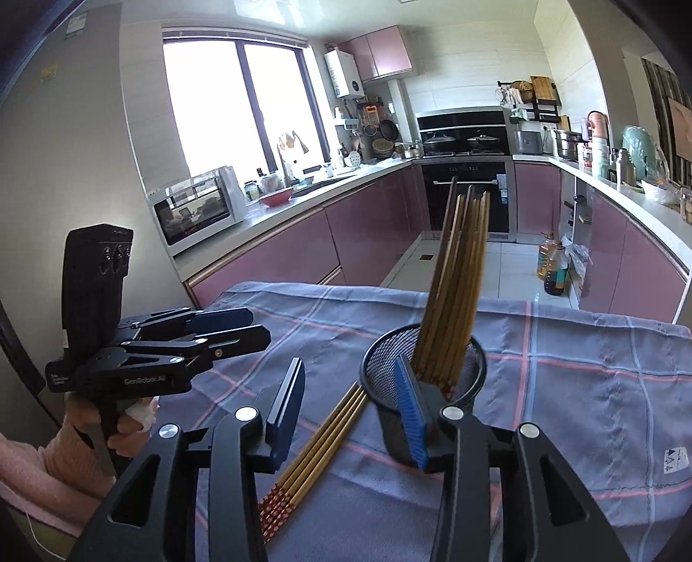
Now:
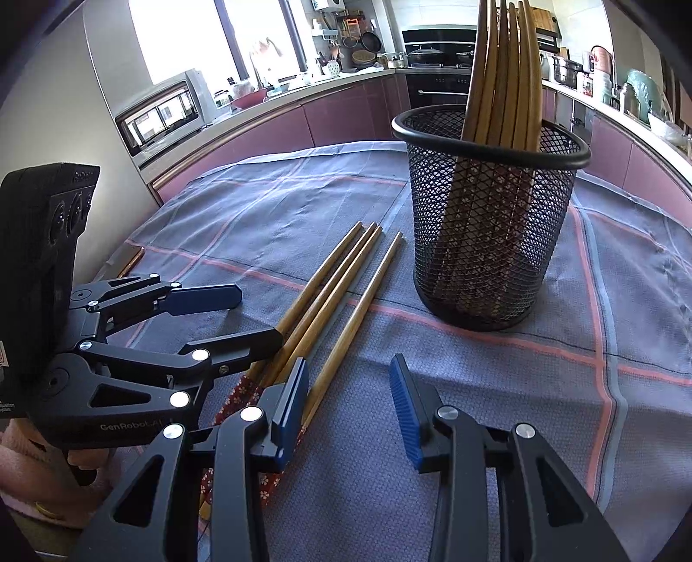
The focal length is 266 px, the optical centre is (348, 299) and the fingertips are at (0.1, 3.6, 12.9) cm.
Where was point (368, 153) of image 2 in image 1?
[370, 304]
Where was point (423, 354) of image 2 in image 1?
[378, 478]
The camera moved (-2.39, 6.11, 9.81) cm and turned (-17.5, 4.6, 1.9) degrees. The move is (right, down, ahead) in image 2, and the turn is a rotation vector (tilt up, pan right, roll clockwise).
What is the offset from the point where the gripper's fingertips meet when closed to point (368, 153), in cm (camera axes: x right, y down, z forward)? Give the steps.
Same point in image 1: (370, 304)
Lens distortion: too large to triangulate
Estimated depth ~ 28.3 cm
Right of the camera ~ 2.4 cm
Down from the camera ~ -17.5 cm
From the fingertips = (right, down, depth) - fingertips = (2.4, -17.5, 28.3) - (0.1, 3.6, 12.9) = (2.3, -21.1, 15.4) cm
Would the fingertips close on that exact spot? no
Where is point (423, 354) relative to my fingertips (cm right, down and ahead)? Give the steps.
Same point in image 1: (378, 478)
Lens distortion: too large to triangulate
Estimated depth ~ 12.6 cm
Right of the camera ~ 3.7 cm
Down from the camera ~ 2.7 cm
From the fingertips = (right, down, depth) - fingertips = (3.7, 2.7, 12.6) - (0.1, 3.6, 12.9) = (3.6, -0.9, -0.3) cm
Would the fingertips close on that exact spot? maybe
